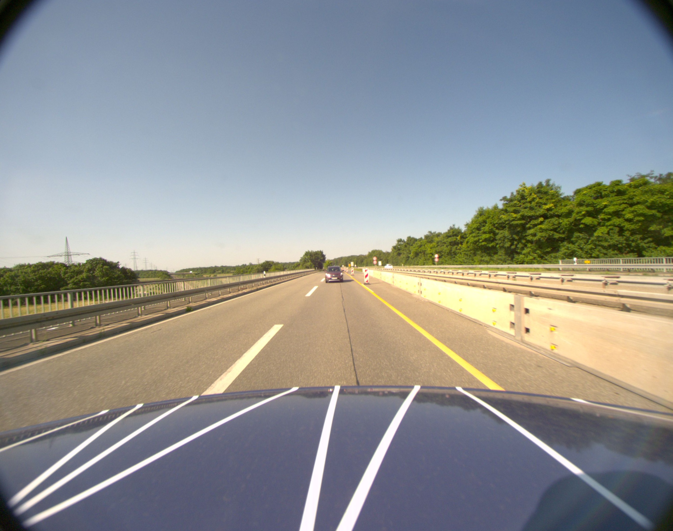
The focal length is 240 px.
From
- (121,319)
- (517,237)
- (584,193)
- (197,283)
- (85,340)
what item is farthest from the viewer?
(517,237)

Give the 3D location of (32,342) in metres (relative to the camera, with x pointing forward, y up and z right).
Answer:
(4.99, -1.56, -6.46)

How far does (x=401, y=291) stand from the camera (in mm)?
13510

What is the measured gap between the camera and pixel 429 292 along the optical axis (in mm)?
9050

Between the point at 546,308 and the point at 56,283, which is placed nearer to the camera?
the point at 546,308

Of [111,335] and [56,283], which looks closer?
[111,335]

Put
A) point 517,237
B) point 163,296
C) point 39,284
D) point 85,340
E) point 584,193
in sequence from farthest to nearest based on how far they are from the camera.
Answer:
point 39,284
point 517,237
point 584,193
point 163,296
point 85,340

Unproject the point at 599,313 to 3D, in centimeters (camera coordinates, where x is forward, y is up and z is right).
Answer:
(644, -122, 713)

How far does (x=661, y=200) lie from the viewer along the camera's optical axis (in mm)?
18355

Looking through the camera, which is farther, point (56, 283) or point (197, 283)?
point (56, 283)

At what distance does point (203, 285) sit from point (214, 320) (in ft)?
20.6

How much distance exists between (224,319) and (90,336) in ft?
10.3

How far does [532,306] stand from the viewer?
7.81 m

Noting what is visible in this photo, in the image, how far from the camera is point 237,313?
8.81 meters

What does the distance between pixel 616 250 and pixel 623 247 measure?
734 mm

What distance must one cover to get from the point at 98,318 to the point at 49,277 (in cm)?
10950

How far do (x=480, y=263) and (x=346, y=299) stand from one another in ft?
113

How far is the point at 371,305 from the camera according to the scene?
31.3 feet

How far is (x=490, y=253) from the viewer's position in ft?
118

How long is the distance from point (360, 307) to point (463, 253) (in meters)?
40.2

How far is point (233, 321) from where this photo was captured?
25.0 feet

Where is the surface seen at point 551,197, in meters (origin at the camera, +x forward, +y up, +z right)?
(27.20, 8.08, 24.57)

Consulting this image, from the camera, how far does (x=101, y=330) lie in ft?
21.3
